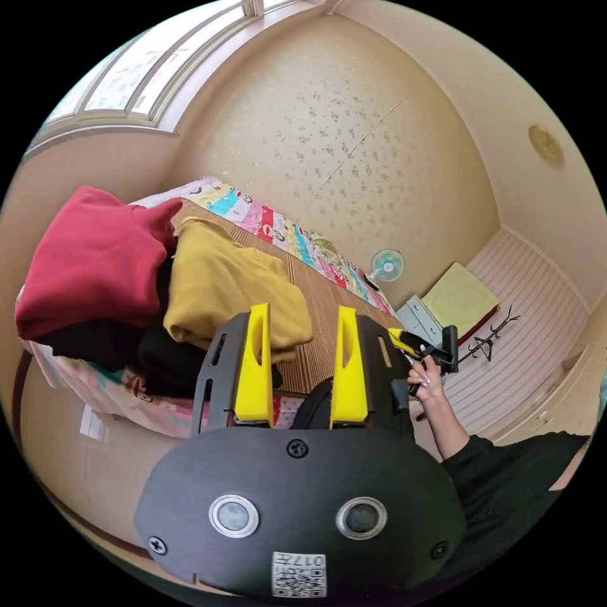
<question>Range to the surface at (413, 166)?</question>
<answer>approx. 154.1 cm</answer>
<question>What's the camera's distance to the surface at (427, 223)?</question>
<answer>approx. 211.8 cm</answer>
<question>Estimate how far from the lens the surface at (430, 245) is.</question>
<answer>approx. 238.7 cm</answer>
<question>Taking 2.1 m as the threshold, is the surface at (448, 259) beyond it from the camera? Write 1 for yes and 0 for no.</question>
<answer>1</answer>
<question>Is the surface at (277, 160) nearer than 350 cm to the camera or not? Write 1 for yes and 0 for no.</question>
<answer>1</answer>
